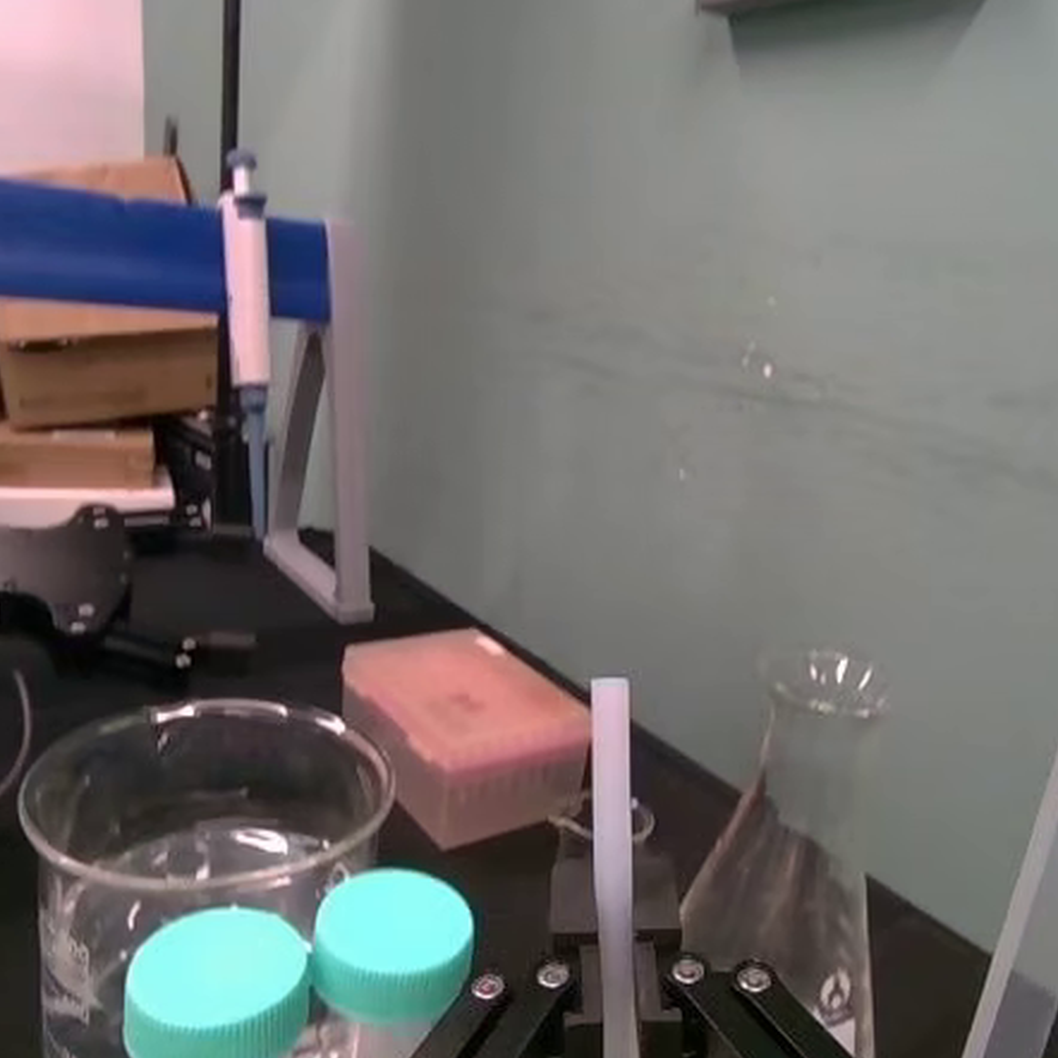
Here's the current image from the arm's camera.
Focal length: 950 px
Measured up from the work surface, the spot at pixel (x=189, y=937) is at 5 inches.
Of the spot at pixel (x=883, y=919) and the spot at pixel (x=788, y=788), the spot at pixel (x=788, y=788) is higher.
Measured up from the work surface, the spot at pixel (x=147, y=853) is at 4 inches.
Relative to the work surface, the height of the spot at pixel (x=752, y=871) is 4 inches.
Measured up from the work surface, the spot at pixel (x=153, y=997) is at 5 inches.
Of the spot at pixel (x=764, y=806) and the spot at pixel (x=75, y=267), the spot at pixel (x=764, y=806) is lower.
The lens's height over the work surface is 11 inches.
